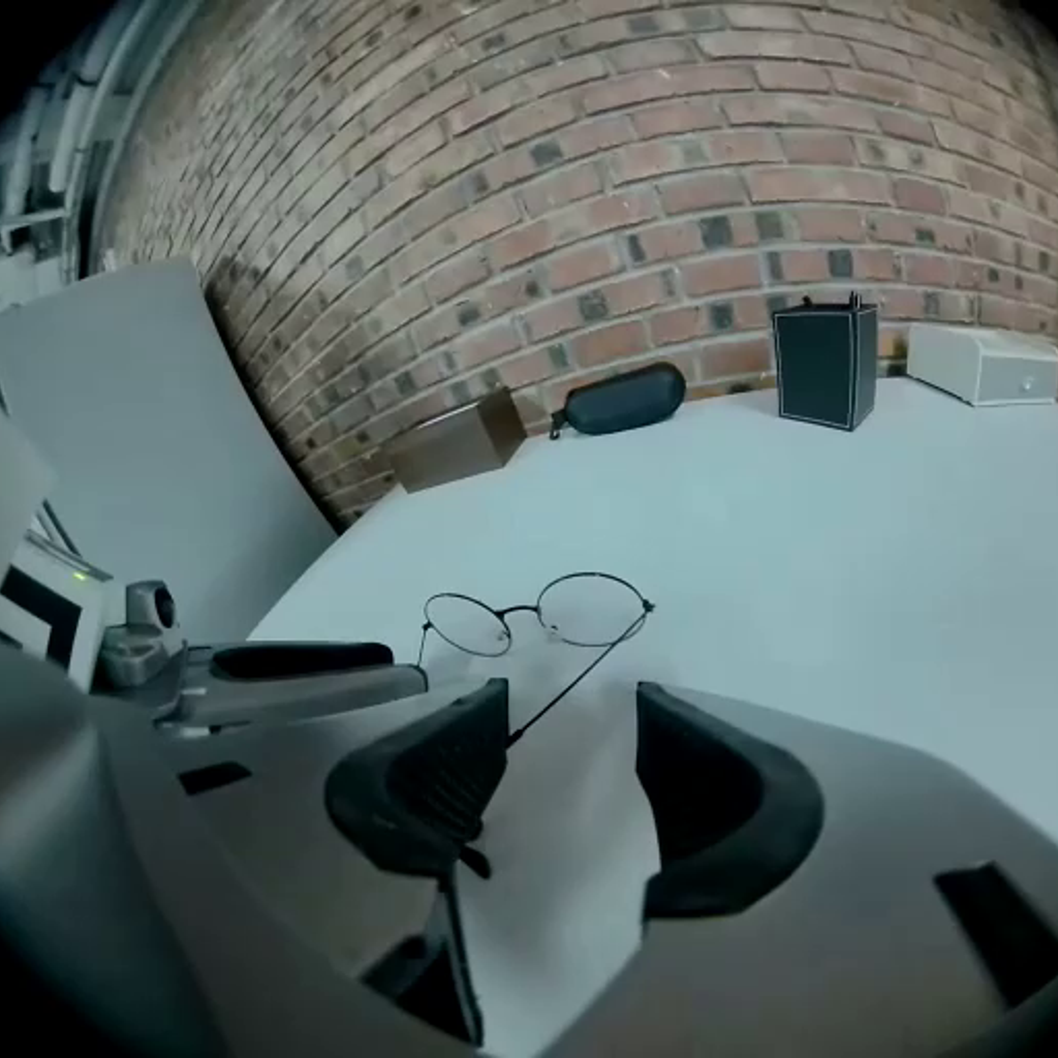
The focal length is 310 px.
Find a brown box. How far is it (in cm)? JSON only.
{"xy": [461, 443], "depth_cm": 42.7}
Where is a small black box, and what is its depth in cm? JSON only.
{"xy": [823, 344], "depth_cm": 21.6}
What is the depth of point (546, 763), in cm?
12.4
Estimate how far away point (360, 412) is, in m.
0.559
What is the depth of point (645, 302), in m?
0.376
